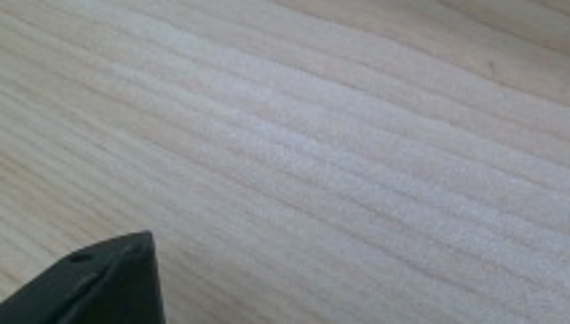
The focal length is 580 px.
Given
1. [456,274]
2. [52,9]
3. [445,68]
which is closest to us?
[456,274]

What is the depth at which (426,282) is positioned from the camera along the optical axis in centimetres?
9.8

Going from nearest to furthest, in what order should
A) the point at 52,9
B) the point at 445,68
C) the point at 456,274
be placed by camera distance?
the point at 456,274 < the point at 445,68 < the point at 52,9

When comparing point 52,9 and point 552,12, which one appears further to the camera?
point 52,9

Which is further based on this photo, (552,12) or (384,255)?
(552,12)

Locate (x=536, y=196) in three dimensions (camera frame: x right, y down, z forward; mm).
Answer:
(47, 6, 102)

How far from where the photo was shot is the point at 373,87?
4.76 inches

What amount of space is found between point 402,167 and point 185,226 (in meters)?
0.042

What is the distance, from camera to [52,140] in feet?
0.414

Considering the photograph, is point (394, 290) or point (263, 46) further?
point (263, 46)

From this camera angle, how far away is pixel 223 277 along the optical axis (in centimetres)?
10.5

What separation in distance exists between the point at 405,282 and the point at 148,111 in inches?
2.49

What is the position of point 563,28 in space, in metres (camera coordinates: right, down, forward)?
(0.061, -0.030, 0.121)

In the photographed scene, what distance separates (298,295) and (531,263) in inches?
1.62

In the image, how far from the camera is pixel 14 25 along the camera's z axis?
14.5 centimetres

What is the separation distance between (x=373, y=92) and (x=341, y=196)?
2.5cm

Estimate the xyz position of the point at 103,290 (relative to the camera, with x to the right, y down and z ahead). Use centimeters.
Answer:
(-2.1, 1.5, 7.2)

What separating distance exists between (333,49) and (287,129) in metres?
0.022

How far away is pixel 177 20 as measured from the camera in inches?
5.45

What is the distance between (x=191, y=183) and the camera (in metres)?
0.116

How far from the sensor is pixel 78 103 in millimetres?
130

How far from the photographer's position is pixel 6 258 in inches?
4.47
